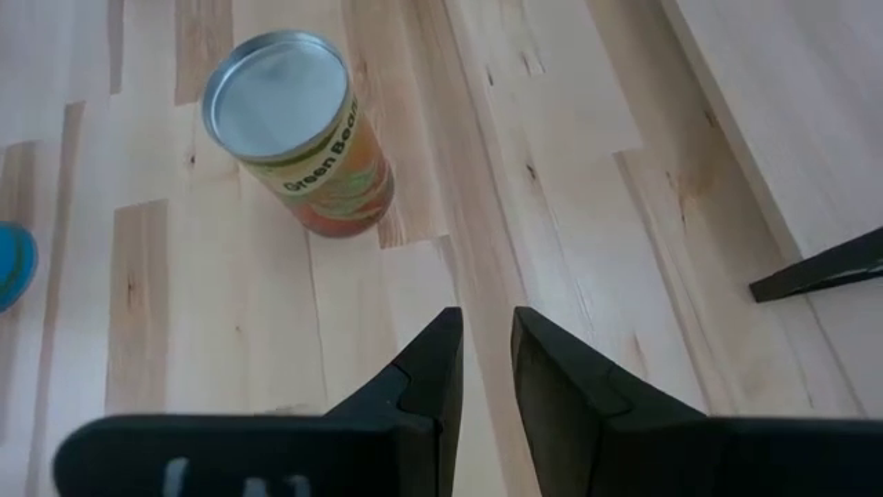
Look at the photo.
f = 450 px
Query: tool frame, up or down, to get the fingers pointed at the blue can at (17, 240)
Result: down
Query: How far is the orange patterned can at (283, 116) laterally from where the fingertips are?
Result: 8.1 cm left
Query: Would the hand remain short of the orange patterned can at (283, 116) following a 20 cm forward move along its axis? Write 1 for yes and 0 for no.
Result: 0
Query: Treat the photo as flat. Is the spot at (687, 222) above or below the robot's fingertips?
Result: above
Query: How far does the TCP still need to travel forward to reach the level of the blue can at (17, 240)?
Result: about 17.5 cm
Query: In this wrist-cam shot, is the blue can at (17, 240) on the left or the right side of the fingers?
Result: left
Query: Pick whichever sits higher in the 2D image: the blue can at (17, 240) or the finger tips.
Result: the blue can at (17, 240)
